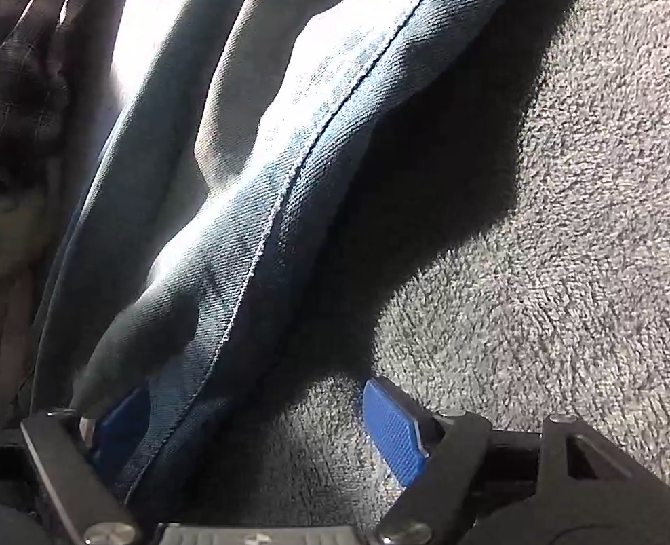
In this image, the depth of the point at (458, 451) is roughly 0.080 m.
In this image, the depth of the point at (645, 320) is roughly 0.103 m.
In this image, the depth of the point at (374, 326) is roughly 0.155 m.
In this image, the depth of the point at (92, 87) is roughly 0.353 m.
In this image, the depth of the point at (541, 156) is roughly 0.125 m.
